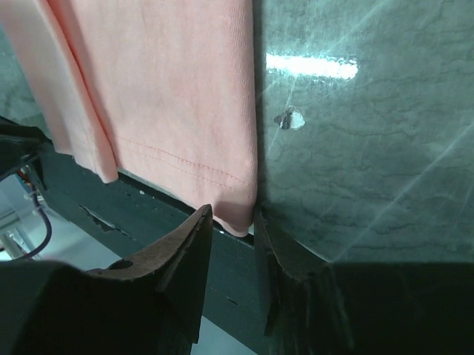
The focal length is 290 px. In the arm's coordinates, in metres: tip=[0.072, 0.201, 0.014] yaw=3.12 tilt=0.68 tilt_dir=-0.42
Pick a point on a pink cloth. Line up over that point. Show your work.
Pink cloth: at (142, 84)
Where the gripper would land: (234, 209)
Gap right in the image ~ -0.063 m
Gap up in the image ~ 0.052 m
Image right, in the arm's axes = (cos(yaw), sin(yaw)) = (cos(3.12), sin(3.12)) = (-1.000, 0.022)
Image up, in the arm's axes = (-sin(yaw), cos(yaw)) = (-0.022, -1.000)
Move = gap right * image right + gap up * image up = -0.063 * (-1.000, 0.022) + 0.052 * (-0.022, -1.000) = (0.062, -0.053) m
New position = tip + move = (0.072, 0.201) + (0.062, -0.053) = (0.134, 0.148) m
Distance to move = sqrt(0.062**2 + (-0.053)**2) = 0.082 m
Lined up before moving (within 0.02 m)? 0.082 >= 0.02, so no
